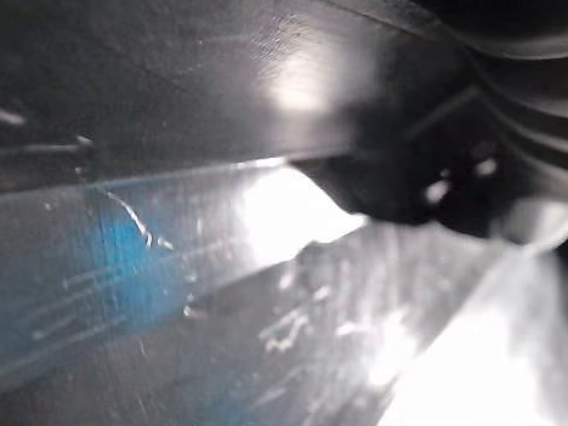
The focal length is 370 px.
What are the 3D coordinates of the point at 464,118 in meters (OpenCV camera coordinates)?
(0.050, -0.026, 0.103)

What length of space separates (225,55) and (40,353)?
69mm

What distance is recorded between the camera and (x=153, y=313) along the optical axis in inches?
3.43

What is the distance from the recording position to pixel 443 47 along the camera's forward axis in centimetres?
8.4

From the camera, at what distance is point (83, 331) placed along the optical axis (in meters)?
0.076

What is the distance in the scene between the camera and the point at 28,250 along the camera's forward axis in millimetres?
80

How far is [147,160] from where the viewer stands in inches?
3.84

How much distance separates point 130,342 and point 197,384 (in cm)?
1.9

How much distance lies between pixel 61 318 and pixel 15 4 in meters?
0.054

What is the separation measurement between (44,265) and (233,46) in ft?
0.195

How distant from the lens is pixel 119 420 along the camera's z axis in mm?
73

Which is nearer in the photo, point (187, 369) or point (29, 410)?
point (29, 410)

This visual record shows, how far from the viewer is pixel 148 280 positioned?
0.090 m

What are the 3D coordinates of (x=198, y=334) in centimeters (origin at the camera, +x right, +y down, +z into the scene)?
(-2.2, 3.1, 9.3)

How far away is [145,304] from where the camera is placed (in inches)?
3.41

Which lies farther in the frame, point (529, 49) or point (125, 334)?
point (125, 334)

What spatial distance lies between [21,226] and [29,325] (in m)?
0.021

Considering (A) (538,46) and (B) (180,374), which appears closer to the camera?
(A) (538,46)

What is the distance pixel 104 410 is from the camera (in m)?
0.072

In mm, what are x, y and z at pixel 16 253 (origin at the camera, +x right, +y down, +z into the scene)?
(-56, 9, 80)
